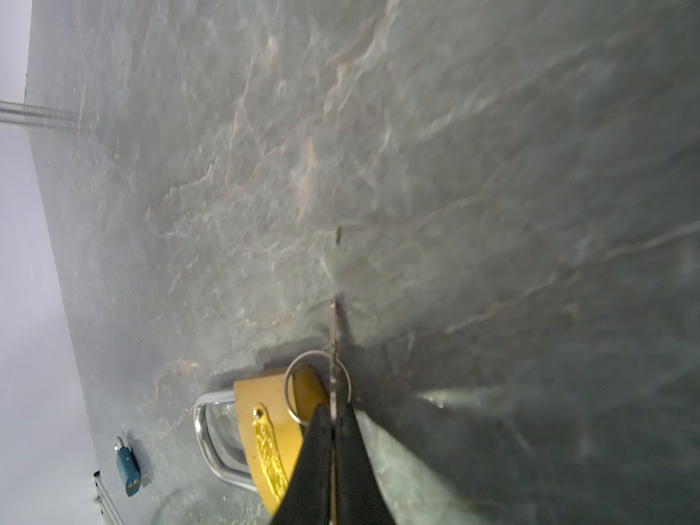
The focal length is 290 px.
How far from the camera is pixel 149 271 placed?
0.694ft

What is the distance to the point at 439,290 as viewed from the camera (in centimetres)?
7.8

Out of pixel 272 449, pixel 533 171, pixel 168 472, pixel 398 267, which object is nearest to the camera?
pixel 533 171

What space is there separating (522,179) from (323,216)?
0.186 feet

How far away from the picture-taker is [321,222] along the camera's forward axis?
0.099 m

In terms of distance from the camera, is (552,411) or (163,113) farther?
(163,113)

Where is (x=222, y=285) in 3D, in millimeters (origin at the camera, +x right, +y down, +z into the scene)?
(-66, 11, 148)

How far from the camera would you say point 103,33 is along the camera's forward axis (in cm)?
20.1

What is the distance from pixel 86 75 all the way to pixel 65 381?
60.2 centimetres

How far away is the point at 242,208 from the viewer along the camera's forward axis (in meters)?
0.126

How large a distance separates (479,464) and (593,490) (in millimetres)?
23

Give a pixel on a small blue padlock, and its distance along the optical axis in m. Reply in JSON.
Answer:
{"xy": [127, 466], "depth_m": 0.326}

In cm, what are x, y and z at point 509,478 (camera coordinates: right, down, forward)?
(3.9, 4.9, 7.6)

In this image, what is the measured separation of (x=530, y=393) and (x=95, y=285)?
44.3cm

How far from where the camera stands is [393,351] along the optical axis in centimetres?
9.0

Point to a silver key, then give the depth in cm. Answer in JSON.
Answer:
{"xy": [333, 359], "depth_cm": 10.2}

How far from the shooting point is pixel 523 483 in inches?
2.92

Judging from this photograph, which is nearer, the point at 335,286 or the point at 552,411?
the point at 552,411

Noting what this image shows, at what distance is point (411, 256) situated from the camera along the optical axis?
0.082 m
